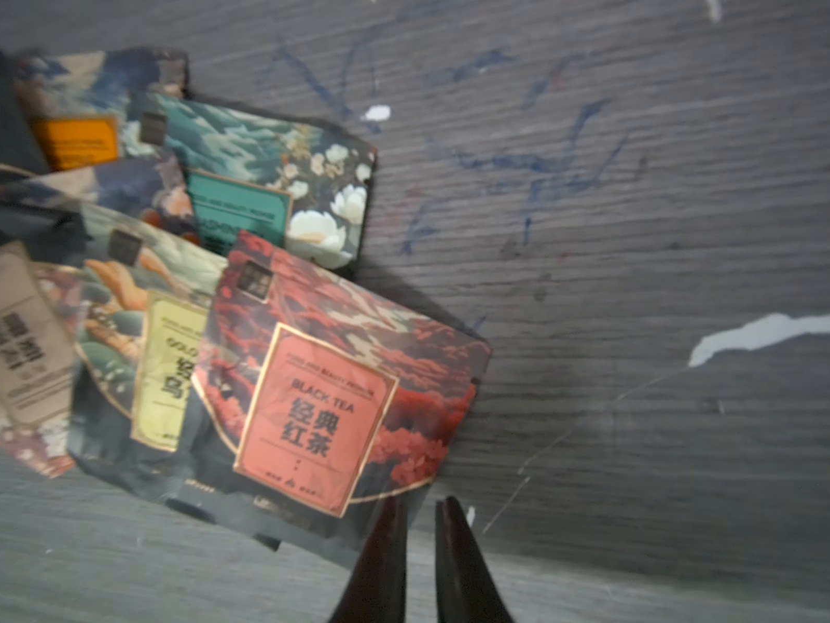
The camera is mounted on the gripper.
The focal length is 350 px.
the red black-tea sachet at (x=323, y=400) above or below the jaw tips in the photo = Above
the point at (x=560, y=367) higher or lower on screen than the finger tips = Higher
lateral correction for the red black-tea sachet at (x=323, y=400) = Left
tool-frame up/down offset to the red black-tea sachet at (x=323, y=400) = Up: 0.026 m
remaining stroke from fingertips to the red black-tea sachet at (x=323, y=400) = 0.012 m
